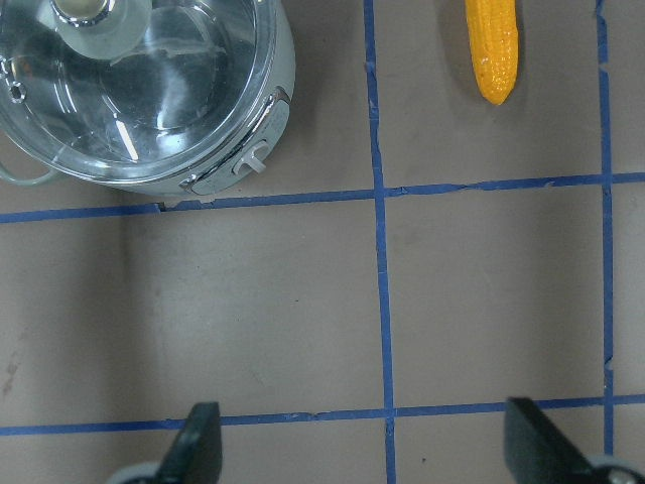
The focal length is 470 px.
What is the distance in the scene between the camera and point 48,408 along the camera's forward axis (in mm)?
516

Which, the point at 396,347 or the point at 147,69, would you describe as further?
the point at 396,347

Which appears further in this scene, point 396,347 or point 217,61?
point 396,347

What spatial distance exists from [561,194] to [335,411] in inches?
13.23

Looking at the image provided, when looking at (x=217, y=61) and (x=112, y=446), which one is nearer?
(x=217, y=61)

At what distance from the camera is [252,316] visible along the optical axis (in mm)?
504

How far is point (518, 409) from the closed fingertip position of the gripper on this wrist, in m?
0.052

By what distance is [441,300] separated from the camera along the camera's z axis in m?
0.499

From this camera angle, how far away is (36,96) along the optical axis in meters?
0.377

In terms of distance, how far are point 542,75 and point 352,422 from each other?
42.0 centimetres

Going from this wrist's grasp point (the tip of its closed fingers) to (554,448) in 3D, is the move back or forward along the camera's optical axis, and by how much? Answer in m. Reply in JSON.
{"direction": "back", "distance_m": 0.044}

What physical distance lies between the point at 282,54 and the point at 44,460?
50.9cm

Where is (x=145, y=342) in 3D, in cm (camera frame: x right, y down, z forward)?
(-20.0, 11.3, 50.9)

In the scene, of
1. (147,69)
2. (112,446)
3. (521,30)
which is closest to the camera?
(147,69)

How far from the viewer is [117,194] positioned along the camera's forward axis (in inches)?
19.58

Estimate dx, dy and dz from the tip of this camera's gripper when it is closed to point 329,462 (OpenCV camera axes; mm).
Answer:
(-10, 187, 354)

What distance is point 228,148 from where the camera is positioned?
14.40 inches

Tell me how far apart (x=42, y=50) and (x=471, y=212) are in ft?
1.385

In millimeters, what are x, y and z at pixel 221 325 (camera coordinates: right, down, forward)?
(-117, 94, 506)

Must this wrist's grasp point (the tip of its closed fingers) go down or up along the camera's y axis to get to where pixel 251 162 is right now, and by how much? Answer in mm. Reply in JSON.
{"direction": "up", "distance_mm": 125}

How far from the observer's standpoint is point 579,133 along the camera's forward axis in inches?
19.03

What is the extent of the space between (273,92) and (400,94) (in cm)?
16.7

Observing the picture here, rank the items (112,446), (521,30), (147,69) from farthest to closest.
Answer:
(112,446) > (521,30) > (147,69)

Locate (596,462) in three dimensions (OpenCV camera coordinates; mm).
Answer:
(292, 244, 505)

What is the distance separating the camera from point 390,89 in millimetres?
484

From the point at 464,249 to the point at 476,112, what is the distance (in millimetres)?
144

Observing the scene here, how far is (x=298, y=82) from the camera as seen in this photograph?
0.486 metres
